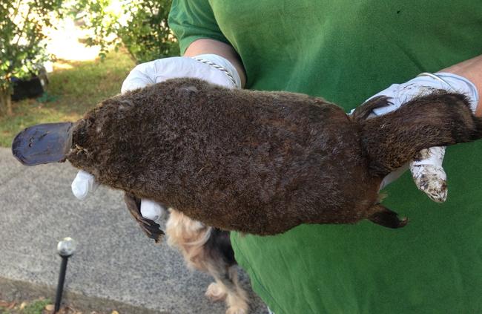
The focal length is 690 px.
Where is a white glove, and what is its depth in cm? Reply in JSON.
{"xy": [158, 75], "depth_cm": 72.3}
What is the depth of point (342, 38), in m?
0.689
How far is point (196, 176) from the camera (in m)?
0.599
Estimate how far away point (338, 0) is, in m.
0.676
